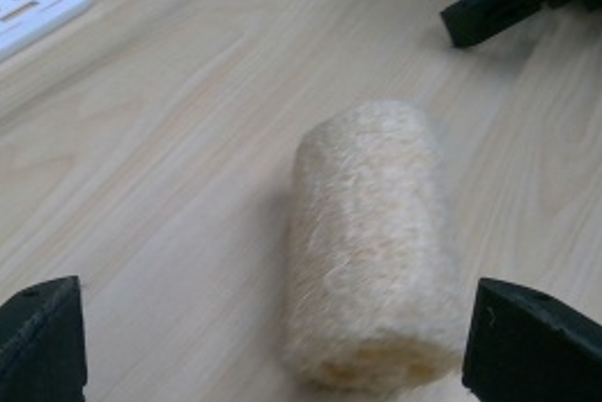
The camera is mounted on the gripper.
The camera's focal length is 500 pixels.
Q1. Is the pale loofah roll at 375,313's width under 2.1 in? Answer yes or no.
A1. yes

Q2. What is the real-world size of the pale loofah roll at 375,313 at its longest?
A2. 3 in, roughly.

